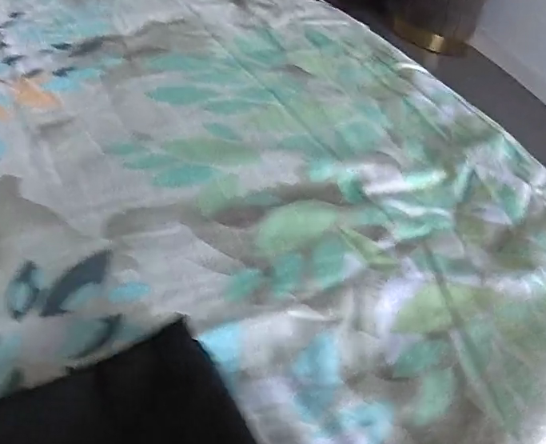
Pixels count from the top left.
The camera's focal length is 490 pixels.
| point 416,183 range from camera | 37.0cm. |
| viewer distance to point 49,324 | 25.8cm. |
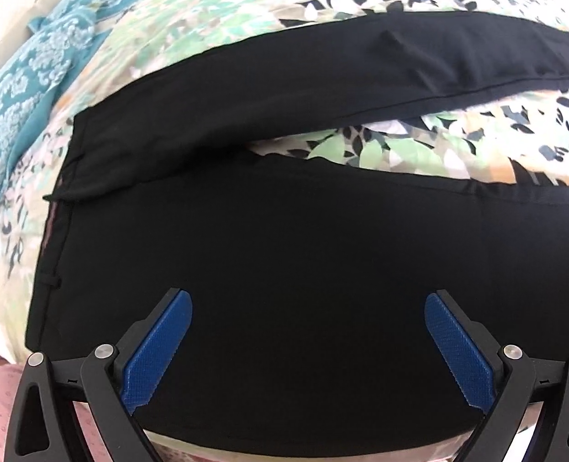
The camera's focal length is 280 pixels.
| point 311,403 range from camera | 16.3cm. |
| viewer distance to point 83,69 | 40.8cm. |
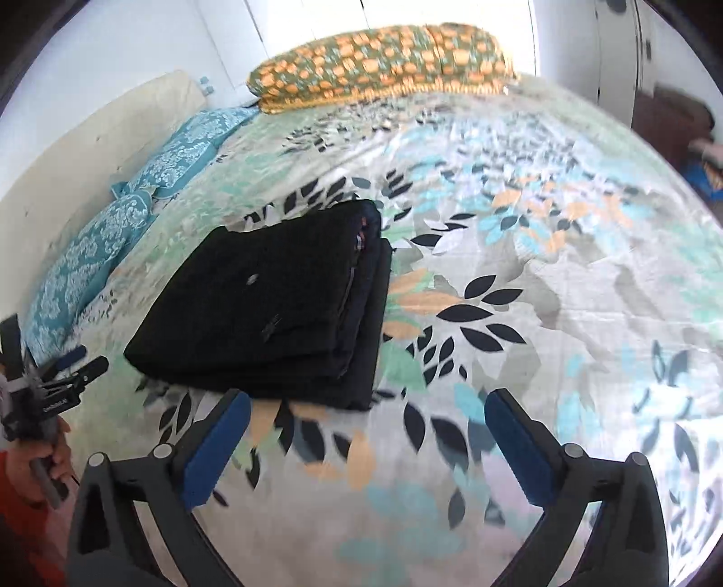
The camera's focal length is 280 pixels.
| point 601,277 range from camera | 21.0cm. |
| viewer distance to point 396,514 | 14.8cm. |
